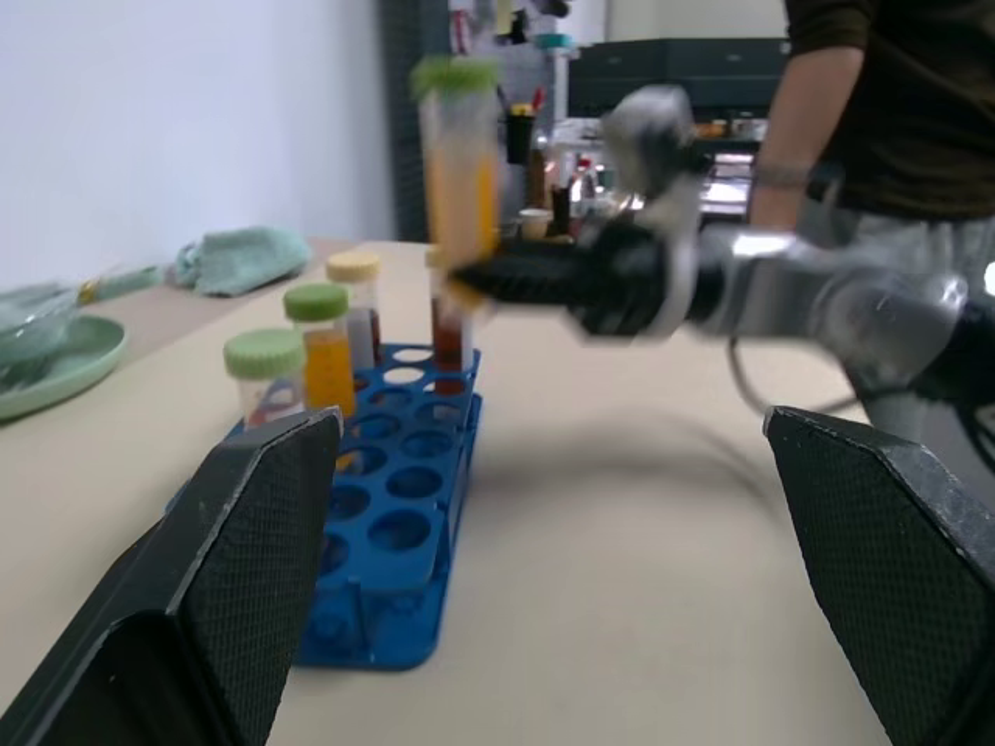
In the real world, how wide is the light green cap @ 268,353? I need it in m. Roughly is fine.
0.03 m
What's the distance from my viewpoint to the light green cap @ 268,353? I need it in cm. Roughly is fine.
26 cm
